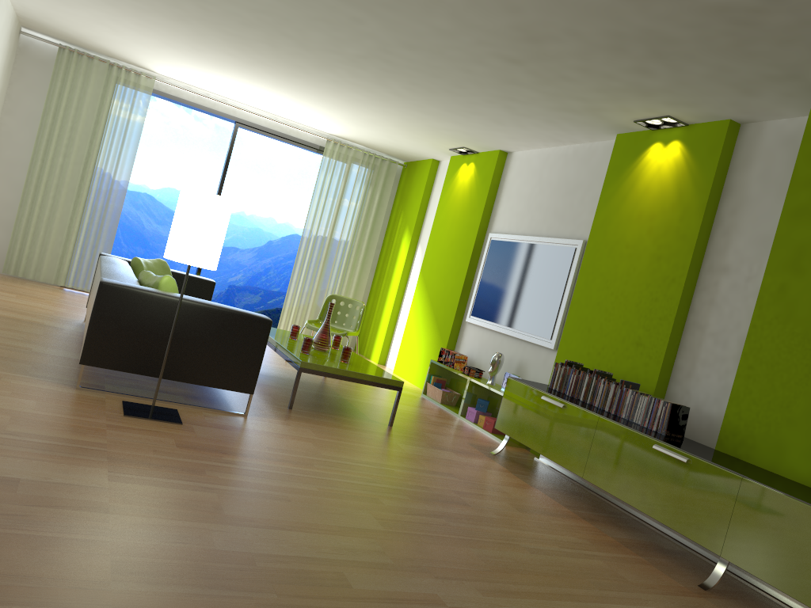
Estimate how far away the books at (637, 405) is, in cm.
446.8
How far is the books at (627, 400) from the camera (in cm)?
452.4
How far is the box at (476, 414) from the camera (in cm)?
629.5
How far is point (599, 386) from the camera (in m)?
4.833
